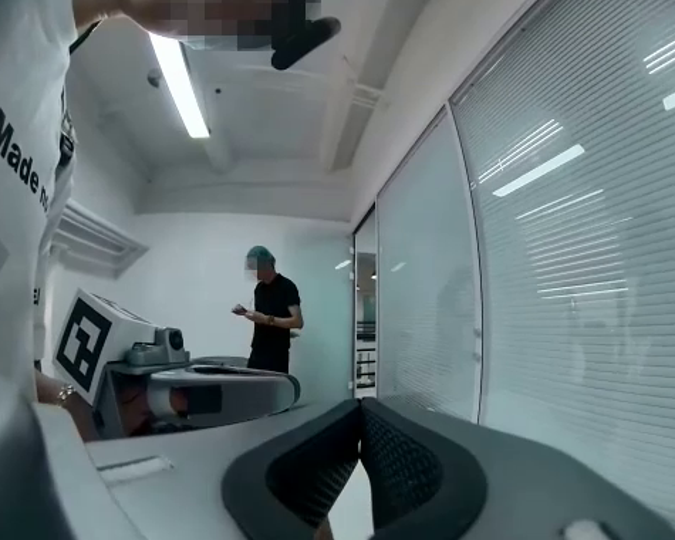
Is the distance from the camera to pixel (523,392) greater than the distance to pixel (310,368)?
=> No
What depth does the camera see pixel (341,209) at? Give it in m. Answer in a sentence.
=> The range from the camera to pixel (341,209) is 3.12 metres.
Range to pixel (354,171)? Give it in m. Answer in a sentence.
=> Pixel (354,171) is at a depth of 3.07 metres.
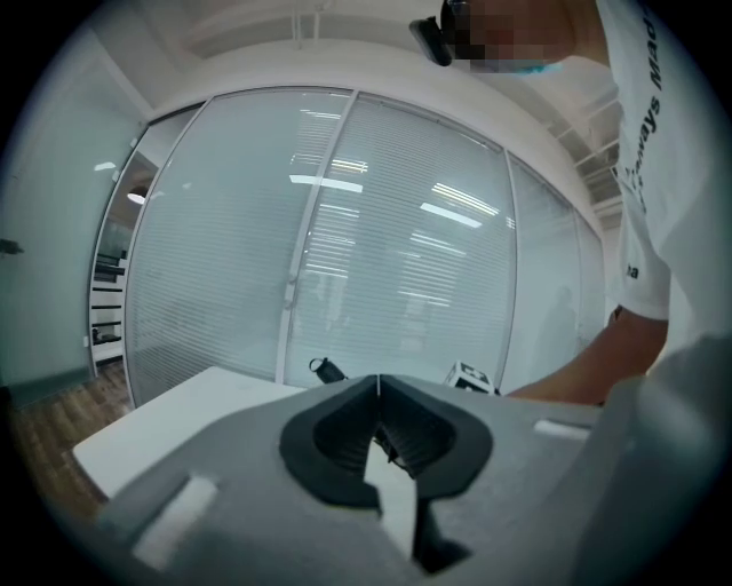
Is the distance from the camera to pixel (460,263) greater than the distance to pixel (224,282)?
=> Yes
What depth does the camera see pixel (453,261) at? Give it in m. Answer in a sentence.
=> The range from the camera to pixel (453,261) is 0.76 metres.
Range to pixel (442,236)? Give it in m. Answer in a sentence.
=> Pixel (442,236) is at a depth of 0.76 metres.
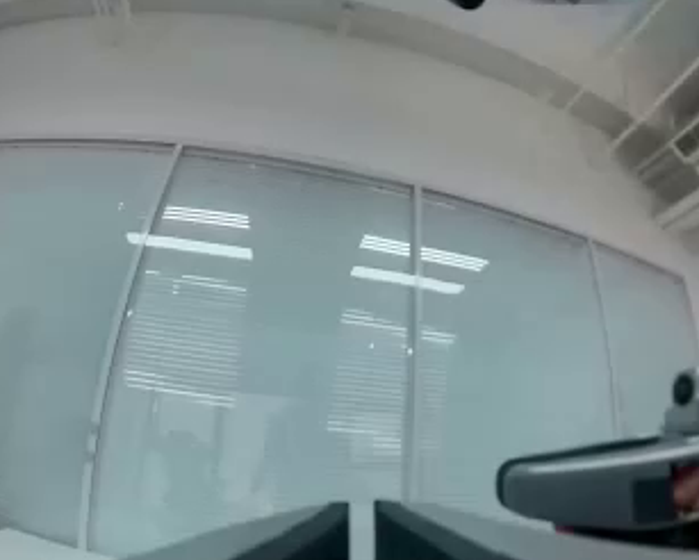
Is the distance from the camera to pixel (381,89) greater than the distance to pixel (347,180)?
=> Yes
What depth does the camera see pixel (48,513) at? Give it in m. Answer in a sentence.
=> The range from the camera to pixel (48,513) is 0.77 metres.
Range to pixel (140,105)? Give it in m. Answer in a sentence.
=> Pixel (140,105) is at a depth of 1.58 metres.
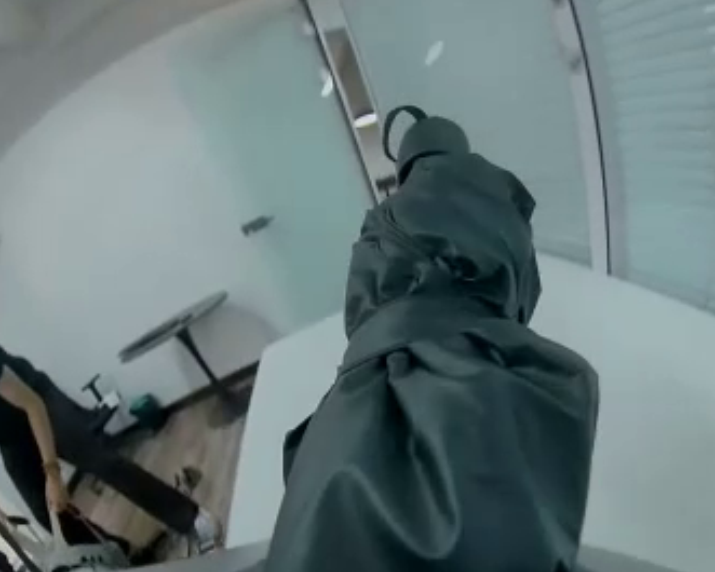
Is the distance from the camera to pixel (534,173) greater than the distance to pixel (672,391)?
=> Yes
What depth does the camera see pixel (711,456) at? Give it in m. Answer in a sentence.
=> The range from the camera to pixel (711,456) is 0.13 metres.
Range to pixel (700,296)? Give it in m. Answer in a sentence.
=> Pixel (700,296) is at a depth of 0.29 metres.
